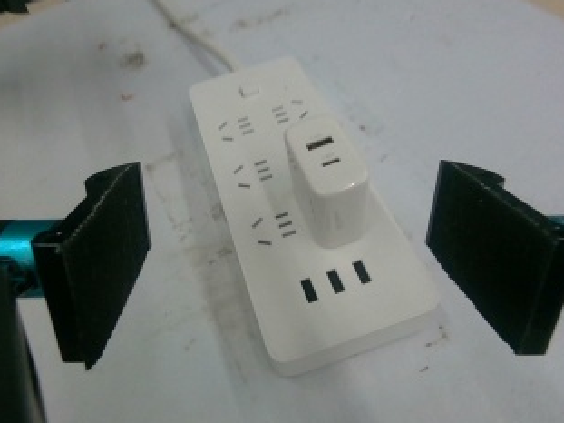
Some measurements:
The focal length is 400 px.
**please estimate depth for the charger seen at (x=327, y=182)
Measure in cm.**
About 16.9 cm.

**please estimate depth for the strip seen at (x=236, y=162)
Measure in cm.**
About 24.6 cm.

**please estimate depth for pixel (x=194, y=233)
Measure in cm.**
About 25.2 cm.

**please estimate depth for pixel (x=521, y=144)
Measure in cm.**
About 26.9 cm.

**please estimate depth for pixel (x=463, y=89)
Measure in cm.**
About 30.4 cm.

**please estimate depth for pixel (x=301, y=146)
Measure in cm.**
About 18.2 cm.

**The charger seen at (x=327, y=182) from pixel (x=238, y=26), distance? Measure in cm.**
About 28.3 cm.

